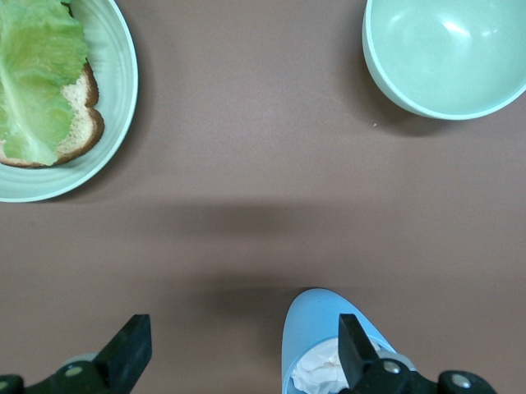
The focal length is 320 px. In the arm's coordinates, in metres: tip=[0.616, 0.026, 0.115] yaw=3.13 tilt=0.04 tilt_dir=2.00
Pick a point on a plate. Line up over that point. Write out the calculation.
Plate: at (112, 57)
Going straight down, the gripper lands at: (251, 252)
Error right in the image: about -0.112 m
Error up in the image: about 0.168 m
Image right, in the arm's axes = (cos(yaw), sin(yaw)) = (cos(3.13), sin(3.13)) = (-1.000, 0.012)
Image up, in the arm's axes = (-sin(yaw), cos(yaw)) = (-0.012, -1.000)
Move = error right * image right + error up * image up = -0.112 * (-1.000, 0.012) + 0.168 * (-0.012, -1.000) = (0.110, -0.169) m
Goal = tip + move = (0.616, 0.026) + (0.110, -0.169) = (0.726, -0.143) m
Length of the move = sqrt(0.110^2 + (-0.169)^2) = 0.202 m
Lined up before moving (within 0.02 m)? 0.202 >= 0.02, so no
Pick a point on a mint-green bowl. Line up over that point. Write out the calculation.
Mint-green bowl: at (446, 59)
Going straight down, the gripper lands at: (251, 252)
Error right in the image: about 0.165 m
Error up in the image: about 0.162 m
Image right, in the arm's axes = (cos(yaw), sin(yaw)) = (cos(3.13), sin(3.13)) = (-1.000, 0.012)
Image up, in the arm's axes = (-sin(yaw), cos(yaw)) = (-0.012, -1.000)
Move = error right * image right + error up * image up = 0.165 * (-1.000, 0.012) + 0.162 * (-0.012, -1.000) = (-0.167, -0.160) m
Goal = tip + move = (0.616, 0.026) + (-0.167, -0.160) = (0.449, -0.134) m
Length of the move = sqrt((-0.167)^2 + (-0.160)^2) = 0.231 m
Lined up before moving (within 0.02 m)? 0.231 >= 0.02, so no
